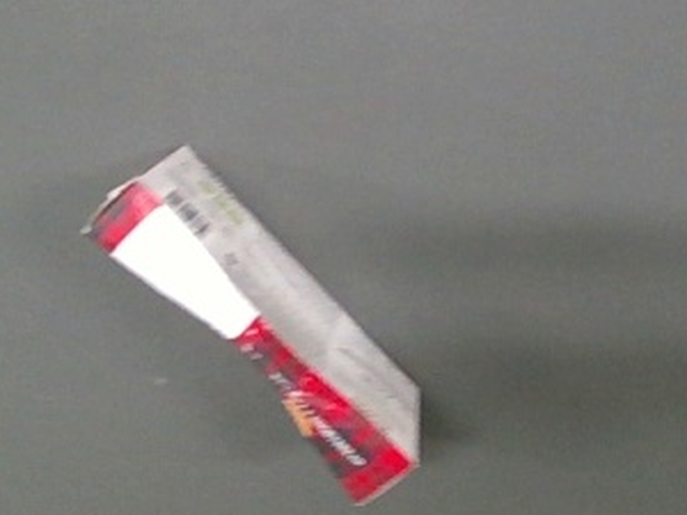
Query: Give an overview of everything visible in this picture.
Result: A single long box lies at an angle on a plain grey surface. One of its sides is red and dark with a blank white area and some blurry lettering, while another is pale grey with a barcode near one end. The rest of the view is empty, and the image is slightly blurry.
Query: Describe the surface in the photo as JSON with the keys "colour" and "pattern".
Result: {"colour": "grey", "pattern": "plain"}
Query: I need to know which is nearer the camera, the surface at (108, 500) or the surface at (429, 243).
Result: The surface at (429, 243), by the look of it.
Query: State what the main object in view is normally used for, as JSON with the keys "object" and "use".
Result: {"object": "box", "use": "packaging and holding a product"}
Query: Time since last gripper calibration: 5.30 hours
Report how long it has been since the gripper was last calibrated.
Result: 5.30 hours
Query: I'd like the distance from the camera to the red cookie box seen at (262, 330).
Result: I'd estimate 18.2 inches.
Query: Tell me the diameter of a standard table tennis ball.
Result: A standard table tennis ball is 40 millimetres in diameter.
